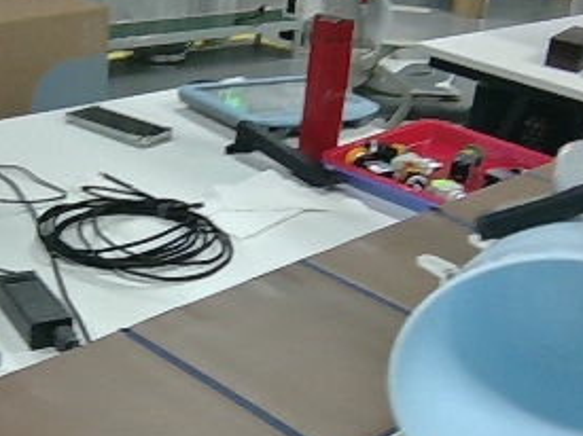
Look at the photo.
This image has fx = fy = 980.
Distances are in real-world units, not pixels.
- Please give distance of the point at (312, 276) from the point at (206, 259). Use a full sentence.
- The point at (312, 276) and the point at (206, 259) sit about 20.7 cm from each other.
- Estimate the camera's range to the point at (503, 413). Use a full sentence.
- Looking through the camera, the point at (503, 413) is about 31.1 cm away.
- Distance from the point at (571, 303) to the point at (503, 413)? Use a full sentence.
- From the point at (503, 413) to the point at (571, 303) it is 4.0 cm.
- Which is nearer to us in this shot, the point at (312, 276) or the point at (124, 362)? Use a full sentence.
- Between the point at (312, 276) and the point at (124, 362), the one closer to the camera is the point at (124, 362).
